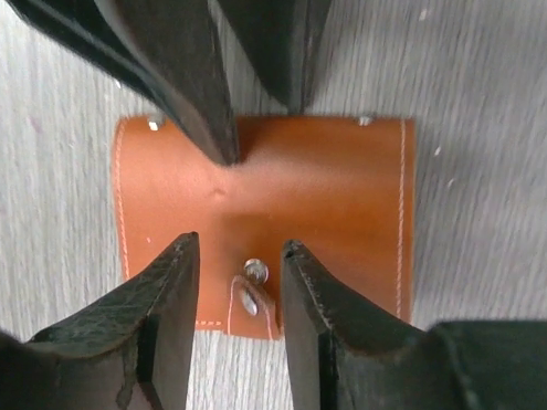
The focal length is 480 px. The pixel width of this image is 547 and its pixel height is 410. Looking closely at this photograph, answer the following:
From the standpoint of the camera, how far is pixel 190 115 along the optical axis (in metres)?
0.118

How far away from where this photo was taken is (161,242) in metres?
0.171

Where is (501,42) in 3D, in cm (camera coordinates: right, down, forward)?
(7.1, -5.1, 15.1)

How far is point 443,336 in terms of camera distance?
36 millimetres

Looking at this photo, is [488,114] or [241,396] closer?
[488,114]

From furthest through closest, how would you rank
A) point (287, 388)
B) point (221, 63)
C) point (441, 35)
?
point (287, 388)
point (441, 35)
point (221, 63)

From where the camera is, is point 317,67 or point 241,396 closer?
point 317,67

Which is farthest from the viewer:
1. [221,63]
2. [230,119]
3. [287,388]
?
[287,388]

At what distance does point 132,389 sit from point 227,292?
0.107 meters

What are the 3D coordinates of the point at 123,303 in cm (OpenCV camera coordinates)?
(-2.9, 1.9, 9.1)

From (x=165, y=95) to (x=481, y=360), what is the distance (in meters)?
0.095

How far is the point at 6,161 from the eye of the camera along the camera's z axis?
0.658 feet

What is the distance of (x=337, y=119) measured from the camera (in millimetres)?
160

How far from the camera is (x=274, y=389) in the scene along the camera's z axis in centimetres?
21.1

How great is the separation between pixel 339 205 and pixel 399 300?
0.037 m

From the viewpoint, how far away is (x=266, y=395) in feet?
0.699

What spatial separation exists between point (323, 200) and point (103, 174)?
3.73 inches

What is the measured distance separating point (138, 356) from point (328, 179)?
0.097 metres

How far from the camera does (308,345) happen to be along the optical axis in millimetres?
82

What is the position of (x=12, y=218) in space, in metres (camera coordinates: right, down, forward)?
(-0.118, 0.006, 0.209)

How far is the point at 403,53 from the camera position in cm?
15.7

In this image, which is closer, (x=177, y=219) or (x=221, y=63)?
(x=221, y=63)

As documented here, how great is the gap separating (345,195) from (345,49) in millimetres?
49
